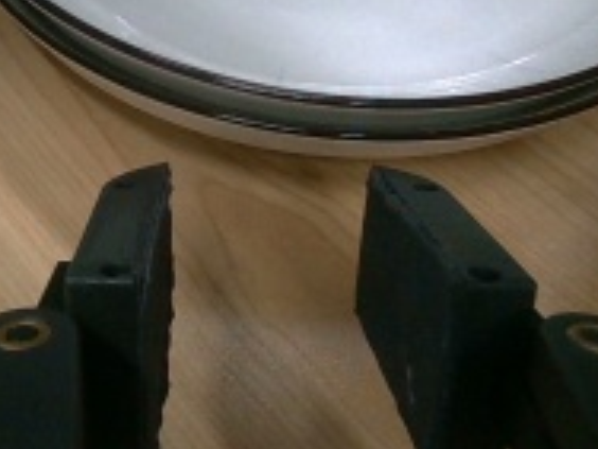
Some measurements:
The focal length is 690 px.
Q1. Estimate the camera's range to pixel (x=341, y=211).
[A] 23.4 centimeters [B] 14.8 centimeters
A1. [B] 14.8 centimeters

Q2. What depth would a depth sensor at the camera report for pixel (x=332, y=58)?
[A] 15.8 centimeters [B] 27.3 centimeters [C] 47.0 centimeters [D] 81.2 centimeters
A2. [A] 15.8 centimeters

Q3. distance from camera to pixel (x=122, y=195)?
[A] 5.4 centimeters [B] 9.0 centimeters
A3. [B] 9.0 centimeters

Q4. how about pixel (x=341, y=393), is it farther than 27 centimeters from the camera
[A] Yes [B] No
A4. [B] No

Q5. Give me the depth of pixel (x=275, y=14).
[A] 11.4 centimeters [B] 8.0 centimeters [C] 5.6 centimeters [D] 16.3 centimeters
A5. [D] 16.3 centimeters

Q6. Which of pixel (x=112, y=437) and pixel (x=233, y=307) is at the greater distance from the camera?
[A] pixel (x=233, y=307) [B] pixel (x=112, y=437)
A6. [A] pixel (x=233, y=307)

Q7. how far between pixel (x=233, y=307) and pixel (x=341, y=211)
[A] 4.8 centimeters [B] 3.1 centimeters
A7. [B] 3.1 centimeters

